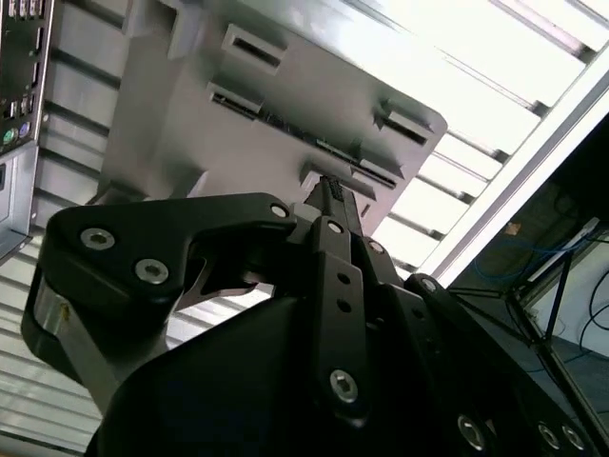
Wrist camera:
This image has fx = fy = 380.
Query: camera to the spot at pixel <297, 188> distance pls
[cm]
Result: I'd estimate 29.2cm.
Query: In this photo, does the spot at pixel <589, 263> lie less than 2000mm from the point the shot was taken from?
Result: Yes
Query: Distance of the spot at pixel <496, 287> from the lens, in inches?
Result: That's 54.5in.
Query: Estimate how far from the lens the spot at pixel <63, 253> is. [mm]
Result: 71mm, roughly.
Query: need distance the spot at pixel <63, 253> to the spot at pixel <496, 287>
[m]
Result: That's roughly 1.533m.
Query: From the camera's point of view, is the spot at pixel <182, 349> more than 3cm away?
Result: Yes
